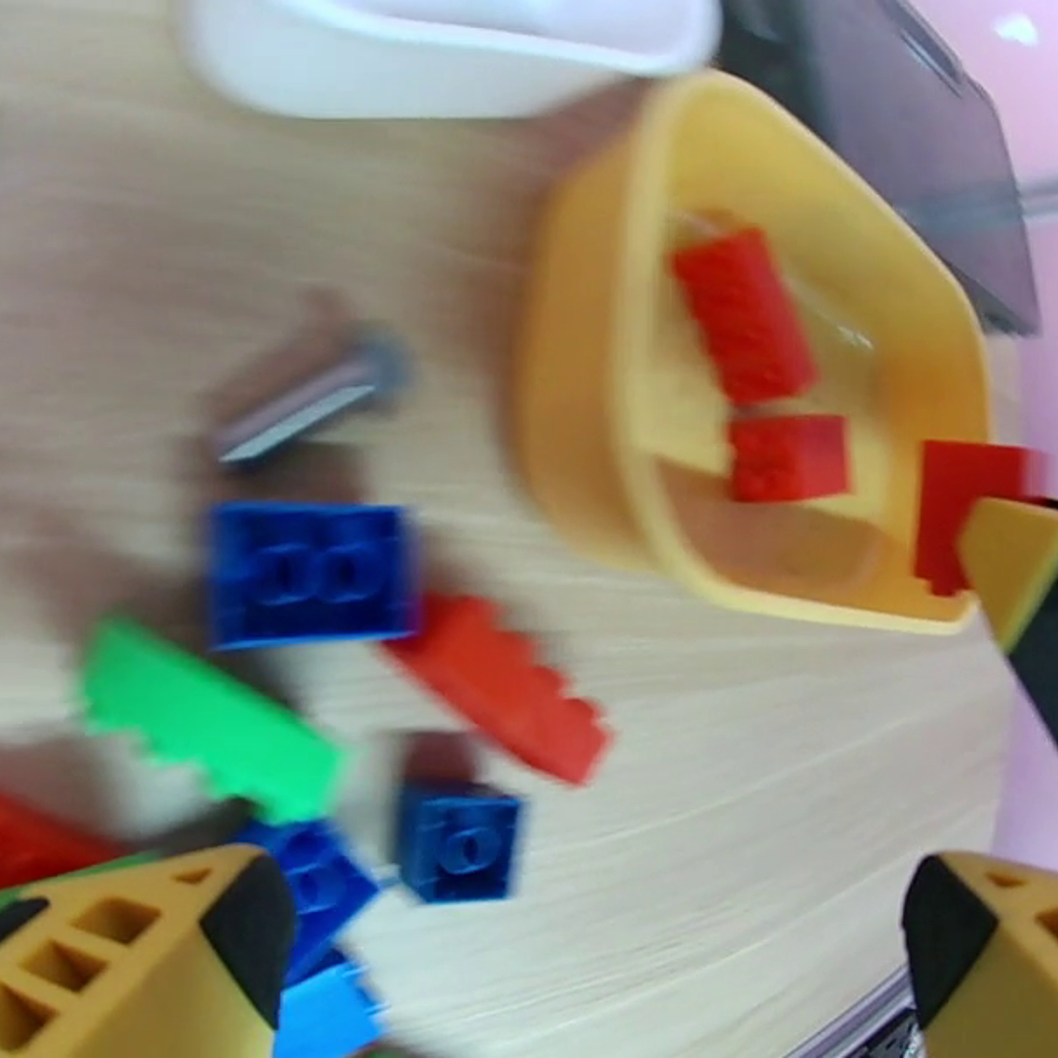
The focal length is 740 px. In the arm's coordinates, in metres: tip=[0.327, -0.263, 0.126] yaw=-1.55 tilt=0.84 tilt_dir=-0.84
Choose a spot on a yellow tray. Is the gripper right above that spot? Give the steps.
Yellow tray: at (622, 409)
Spot straight below the gripper: (354, 763)
Offset right in the picture ~ 0.048 m
Offset up in the picture ~ 0.080 m
Picture right, in the arm's axes = (cos(yaw), sin(yaw)) = (cos(-1.55), sin(-1.55)) = (0.021, -1.000)
Picture up, in the arm's axes = (-sin(yaw), cos(yaw)) = (1.000, 0.021)
Move = offset right * picture right + offset up * picture up = 0.048 * (0.021, -1.000) + 0.080 * (1.000, 0.021) = (0.081, -0.046) m
Target = tip + move = (0.327, -0.263) + (0.081, -0.046) = (0.408, -0.309) m
Length of the move = sqrt(0.081**2 + (-0.046)**2) = 0.093 m
Lined up (within 0.02 m)? 0.093 >= 0.02, so no
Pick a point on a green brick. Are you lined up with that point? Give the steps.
Green brick: at (202, 717)
Spot straight below the gripper: (354, 763)
Offset right in the picture ~ -0.036 m
Offset up in the picture ~ 0.013 m
Picture right, in the arm's axes = (cos(yaw), sin(yaw)) = (cos(-1.55), sin(-1.55)) = (0.021, -1.000)
Picture up, in the arm's axes = (-sin(yaw), cos(yaw)) = (1.000, 0.021)
Move = offset right * picture right + offset up * picture up = -0.036 * (0.021, -1.000) + 0.013 * (1.000, 0.021) = (0.012, 0.036) m
Target = tip + move = (0.327, -0.263) + (0.012, 0.036) = (0.339, -0.227) m
Length of the move = sqrt(0.012**2 + 0.036**2) = 0.038 m
Lined up (within 0.02 m)? 0.038 >= 0.02, so no
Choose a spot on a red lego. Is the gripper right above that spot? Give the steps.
Red lego: at (472, 663)
Spot straight below the gripper: (354, 763)
Offset right in the picture ~ 0.031 m
Offset up in the picture ~ 0.021 m
Picture right, in the arm's axes = (cos(yaw), sin(yaw)) = (cos(-1.55), sin(-1.55)) = (0.021, -1.000)
Picture up, in the arm's axes = (-sin(yaw), cos(yaw)) = (1.000, 0.021)
Move = offset right * picture right + offset up * picture up = 0.031 * (0.021, -1.000) + 0.021 * (1.000, 0.021) = (0.022, -0.031) m
Target = tip + move = (0.327, -0.263) + (0.022, -0.031) = (0.349, -0.294) m
Length of the move = sqrt(0.022**2 + (-0.031)**2) = 0.038 m
Lined up (within 0.02 m)? 0.038 >= 0.02, so no
